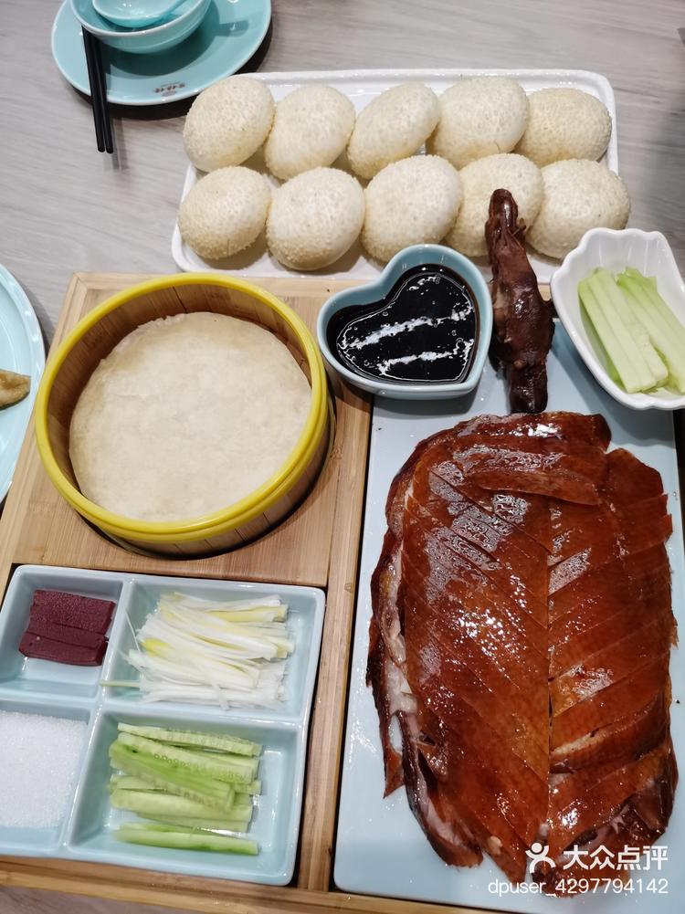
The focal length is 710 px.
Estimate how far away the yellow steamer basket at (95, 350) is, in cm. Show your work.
Edges: (34, 410), (333, 412)
Real span ≈ 18.9 cm
Span in pixels = √((333 − 34)² + (412 − 410)²) = 299 px
Depth = focal length × real span / span in pixels = 710 × 18.9 / 299 = 44.9 cm
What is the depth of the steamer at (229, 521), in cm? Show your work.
Edges: (33, 414), (333, 414)
Real span ≈ 18.9 cm
Span in pixels = 333 − 33 = 300 px
Depth = focal length × real span / span in pixels = 710 × 18.9 / 300 = 44.7 cm
